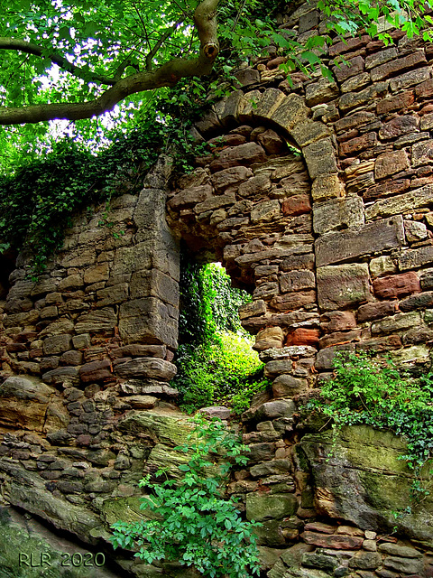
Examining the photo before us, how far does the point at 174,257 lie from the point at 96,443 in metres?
2.16

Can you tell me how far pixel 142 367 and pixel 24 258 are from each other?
2389mm

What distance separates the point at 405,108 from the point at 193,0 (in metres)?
2.40

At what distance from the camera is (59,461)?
16.2 ft

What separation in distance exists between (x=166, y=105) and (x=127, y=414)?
3.71 meters

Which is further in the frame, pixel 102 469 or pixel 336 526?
pixel 102 469

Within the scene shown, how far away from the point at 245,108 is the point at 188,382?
314cm

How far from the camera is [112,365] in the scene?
17.4 ft

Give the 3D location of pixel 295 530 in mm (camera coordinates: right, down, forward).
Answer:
(585, 1788, 3756)

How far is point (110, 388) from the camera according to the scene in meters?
5.21

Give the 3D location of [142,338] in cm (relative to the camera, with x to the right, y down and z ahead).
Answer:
(-76, 51, 524)

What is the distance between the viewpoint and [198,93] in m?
5.76

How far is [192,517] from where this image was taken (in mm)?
3754

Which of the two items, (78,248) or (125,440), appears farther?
(78,248)

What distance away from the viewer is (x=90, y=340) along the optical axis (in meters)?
5.55

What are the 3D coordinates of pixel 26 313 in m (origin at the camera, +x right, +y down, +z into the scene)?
(-2.27, 0.30, 6.07)

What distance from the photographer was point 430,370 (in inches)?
149

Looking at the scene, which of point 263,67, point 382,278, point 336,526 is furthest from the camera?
point 263,67

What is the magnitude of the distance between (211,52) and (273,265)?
1969mm

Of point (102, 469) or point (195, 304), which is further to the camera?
point (195, 304)

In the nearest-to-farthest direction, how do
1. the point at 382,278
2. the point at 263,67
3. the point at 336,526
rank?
the point at 336,526, the point at 382,278, the point at 263,67

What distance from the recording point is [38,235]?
636cm

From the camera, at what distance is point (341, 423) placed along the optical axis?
383cm
